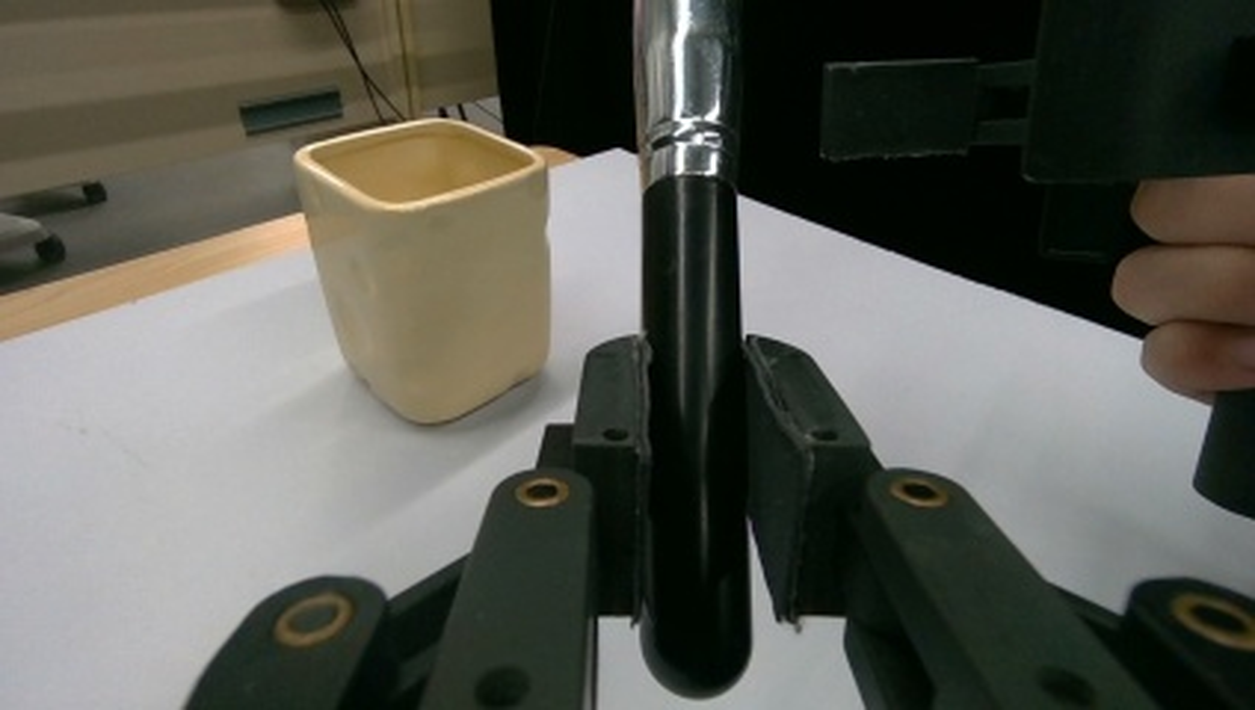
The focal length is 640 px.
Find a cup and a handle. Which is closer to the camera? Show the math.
Cup: at (469, 303), depth ≈ 26.0 cm
Handle: at (1220, 436), depth ≈ 15.1 cm
Comparison: 15.1 < 26.0
Closer: handle
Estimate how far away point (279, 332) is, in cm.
34.3
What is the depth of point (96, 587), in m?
0.22
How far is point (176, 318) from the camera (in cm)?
34.9
